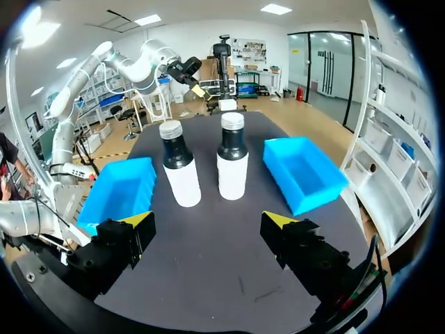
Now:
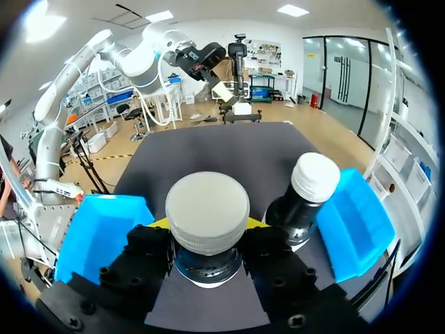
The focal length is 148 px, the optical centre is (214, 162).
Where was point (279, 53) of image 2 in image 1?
[264, 50]
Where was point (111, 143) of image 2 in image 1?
[106, 144]
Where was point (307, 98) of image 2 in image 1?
[293, 92]
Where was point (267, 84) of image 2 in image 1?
[252, 80]
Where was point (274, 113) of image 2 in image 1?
[260, 108]
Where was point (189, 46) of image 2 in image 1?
[176, 60]
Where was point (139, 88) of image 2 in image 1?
[139, 90]
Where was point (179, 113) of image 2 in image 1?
[169, 112]
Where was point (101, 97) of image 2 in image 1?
[94, 100]
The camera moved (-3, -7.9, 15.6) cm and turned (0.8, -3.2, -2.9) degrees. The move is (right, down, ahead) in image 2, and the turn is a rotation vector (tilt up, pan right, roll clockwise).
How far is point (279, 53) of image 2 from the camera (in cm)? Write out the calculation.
Same point in image 1: (264, 50)
Lens distortion: too large to triangulate
Estimated depth ≈ 334.9 cm
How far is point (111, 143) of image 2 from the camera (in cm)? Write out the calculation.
Same point in image 1: (106, 144)
Lens distortion: too large to triangulate
Estimated depth ≈ 229.0 cm
